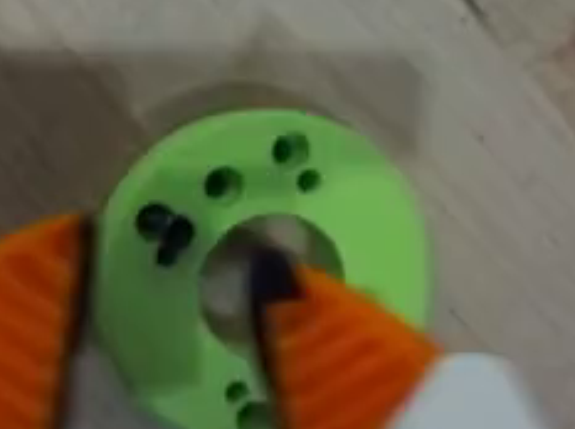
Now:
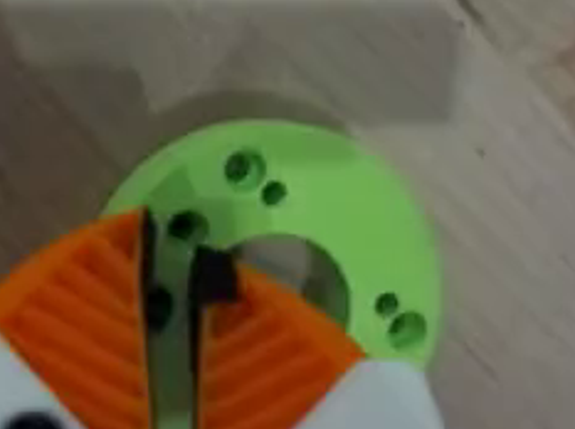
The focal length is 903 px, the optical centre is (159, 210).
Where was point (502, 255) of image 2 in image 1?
[499, 237]
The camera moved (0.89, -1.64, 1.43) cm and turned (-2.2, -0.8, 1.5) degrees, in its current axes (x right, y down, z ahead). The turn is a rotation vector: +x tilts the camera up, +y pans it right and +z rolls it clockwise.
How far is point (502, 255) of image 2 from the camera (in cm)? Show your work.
In image 1: (499, 237)
Lens distortion: small
Corrected for the turn = (499, 237) rotated by (2.2, 0.8, -1.5) degrees = (514, 193)
Shift in y = 193 - 255 = -62 px
Pixels from centre = 193 - 210 = -17 px
Depth = (focal length * move down - pixels from centre * move ahead) / shift = (903 * (-1.64) - (-17) * 1.43) / (-62) = (-1480.92 - (-24.31)) / (-62) = -1456.61 / (-62) = 23.5 cm
